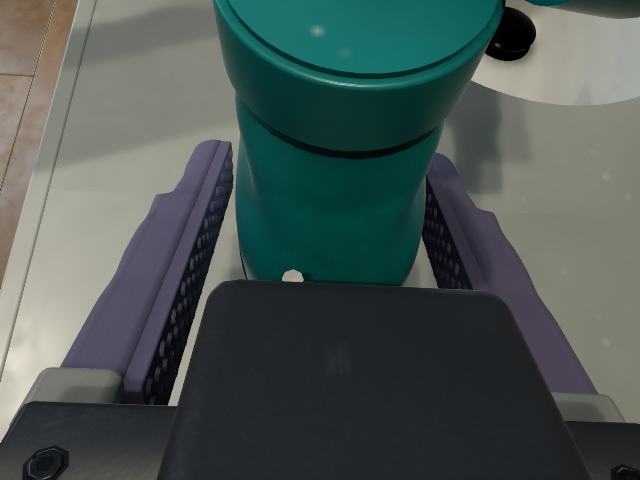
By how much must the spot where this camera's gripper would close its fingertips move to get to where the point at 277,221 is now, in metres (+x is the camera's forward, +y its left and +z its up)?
(-0.076, 0.009, -0.020)

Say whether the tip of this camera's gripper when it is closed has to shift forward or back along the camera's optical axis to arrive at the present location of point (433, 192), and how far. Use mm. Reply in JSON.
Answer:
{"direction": "back", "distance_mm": 26}

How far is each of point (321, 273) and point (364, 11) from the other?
0.155 feet

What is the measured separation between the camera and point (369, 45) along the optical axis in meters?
0.062

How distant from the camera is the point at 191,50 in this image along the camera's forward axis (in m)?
0.301

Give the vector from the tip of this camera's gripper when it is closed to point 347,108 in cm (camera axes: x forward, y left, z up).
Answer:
(-10.2, -0.2, -0.7)

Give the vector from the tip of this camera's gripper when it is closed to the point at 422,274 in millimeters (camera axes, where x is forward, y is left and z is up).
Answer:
(90, -52, -41)

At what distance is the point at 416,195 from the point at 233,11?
0.046 m

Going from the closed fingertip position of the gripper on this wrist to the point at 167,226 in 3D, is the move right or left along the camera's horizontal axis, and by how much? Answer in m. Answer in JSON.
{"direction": "left", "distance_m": 0.036}

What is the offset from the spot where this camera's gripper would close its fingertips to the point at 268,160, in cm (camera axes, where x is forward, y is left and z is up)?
(-8.2, 1.0, -1.0)

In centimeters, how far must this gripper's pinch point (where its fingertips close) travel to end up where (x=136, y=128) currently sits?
15.8

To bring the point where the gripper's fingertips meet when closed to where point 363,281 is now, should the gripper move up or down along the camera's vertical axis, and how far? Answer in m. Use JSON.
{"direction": "down", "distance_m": 0.032}

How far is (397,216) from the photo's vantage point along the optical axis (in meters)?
0.090

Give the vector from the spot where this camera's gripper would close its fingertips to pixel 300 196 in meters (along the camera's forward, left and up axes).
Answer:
(-0.081, 0.004, -0.016)

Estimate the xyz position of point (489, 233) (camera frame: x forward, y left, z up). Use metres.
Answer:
(0.123, -0.042, 0.002)

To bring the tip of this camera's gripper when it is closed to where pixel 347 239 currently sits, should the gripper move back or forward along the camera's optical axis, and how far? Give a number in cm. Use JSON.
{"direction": "back", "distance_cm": 7.7}

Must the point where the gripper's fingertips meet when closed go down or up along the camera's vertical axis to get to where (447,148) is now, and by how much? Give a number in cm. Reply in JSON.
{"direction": "up", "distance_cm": 2.9}

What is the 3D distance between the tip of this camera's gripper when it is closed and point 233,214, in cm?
10.8

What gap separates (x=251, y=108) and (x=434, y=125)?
28mm

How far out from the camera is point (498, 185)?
0.913 ft
